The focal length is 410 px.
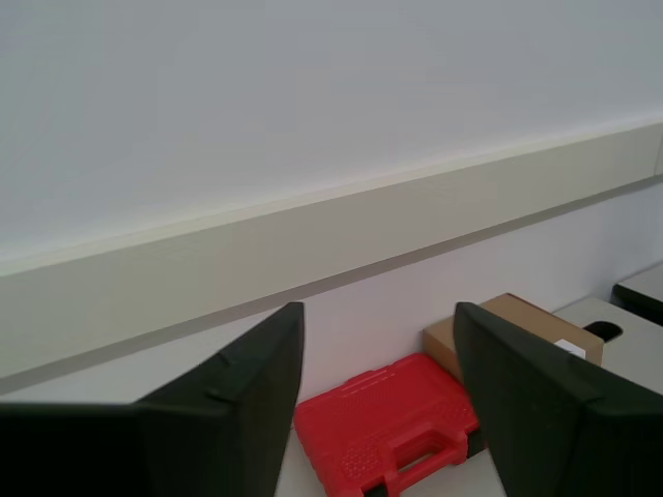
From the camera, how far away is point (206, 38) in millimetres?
440

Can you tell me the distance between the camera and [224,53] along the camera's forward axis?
0.452m

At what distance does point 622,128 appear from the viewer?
0.763m

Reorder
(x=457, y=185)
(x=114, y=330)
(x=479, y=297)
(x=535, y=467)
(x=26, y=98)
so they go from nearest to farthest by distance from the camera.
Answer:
(x=535, y=467) → (x=26, y=98) → (x=114, y=330) → (x=457, y=185) → (x=479, y=297)

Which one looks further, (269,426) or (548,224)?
(548,224)

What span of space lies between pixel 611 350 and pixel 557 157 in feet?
1.309

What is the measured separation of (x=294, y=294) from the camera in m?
0.604

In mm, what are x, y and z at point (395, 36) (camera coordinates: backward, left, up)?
(-529, -70, 280)

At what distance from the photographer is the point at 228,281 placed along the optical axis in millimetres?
515

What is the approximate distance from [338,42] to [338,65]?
0.026 metres

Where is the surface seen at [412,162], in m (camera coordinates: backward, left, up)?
(-0.606, -0.106, 0.131)

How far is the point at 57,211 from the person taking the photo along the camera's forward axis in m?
0.432

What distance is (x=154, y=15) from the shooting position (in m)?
0.413

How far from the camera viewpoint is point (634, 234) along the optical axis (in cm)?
95.6

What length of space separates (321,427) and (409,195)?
375 millimetres

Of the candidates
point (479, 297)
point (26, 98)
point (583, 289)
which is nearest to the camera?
point (26, 98)

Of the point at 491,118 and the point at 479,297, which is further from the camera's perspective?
the point at 479,297

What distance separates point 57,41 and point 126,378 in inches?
15.81

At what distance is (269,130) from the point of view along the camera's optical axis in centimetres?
50.1

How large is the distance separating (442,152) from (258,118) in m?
0.290

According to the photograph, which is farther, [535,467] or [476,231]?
[476,231]

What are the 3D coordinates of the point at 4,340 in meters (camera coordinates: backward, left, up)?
(-0.432, 0.364, -0.098)

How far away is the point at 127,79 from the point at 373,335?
51.5 centimetres
